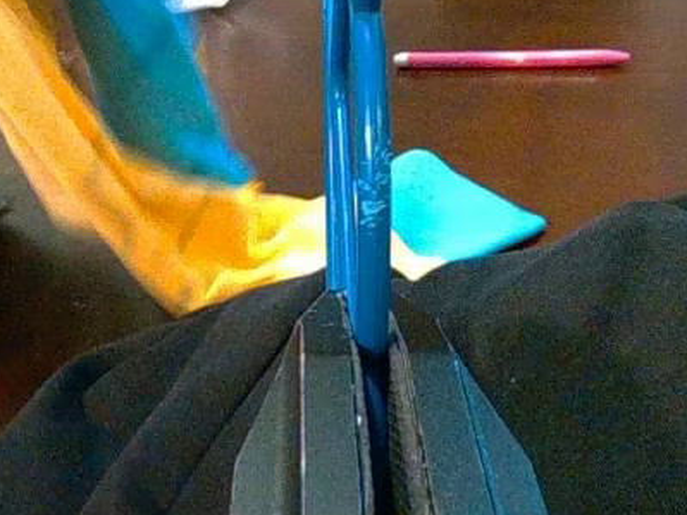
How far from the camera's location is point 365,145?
7.9cm

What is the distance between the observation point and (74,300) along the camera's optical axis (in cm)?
33.2

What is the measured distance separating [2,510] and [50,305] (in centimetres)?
15.2

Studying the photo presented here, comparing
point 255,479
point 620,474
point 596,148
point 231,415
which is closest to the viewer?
point 255,479

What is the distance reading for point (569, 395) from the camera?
5.65 inches

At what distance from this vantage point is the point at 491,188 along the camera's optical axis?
0.341m

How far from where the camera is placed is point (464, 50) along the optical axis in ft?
1.469

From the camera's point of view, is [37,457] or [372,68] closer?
[372,68]

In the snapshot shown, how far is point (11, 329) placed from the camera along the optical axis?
0.325m

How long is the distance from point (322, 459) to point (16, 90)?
16.1cm

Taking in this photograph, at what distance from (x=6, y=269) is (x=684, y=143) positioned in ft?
1.146

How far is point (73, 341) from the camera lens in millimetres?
311

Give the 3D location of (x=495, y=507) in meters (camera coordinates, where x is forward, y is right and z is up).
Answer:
(0.069, 0.014, -0.024)

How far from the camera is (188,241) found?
268mm

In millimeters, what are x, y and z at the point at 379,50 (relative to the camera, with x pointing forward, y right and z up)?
(81, 4, 25)

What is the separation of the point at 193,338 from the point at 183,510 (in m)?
0.065

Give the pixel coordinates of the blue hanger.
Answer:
[353, 74]

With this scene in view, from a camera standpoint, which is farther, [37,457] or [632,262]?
[37,457]
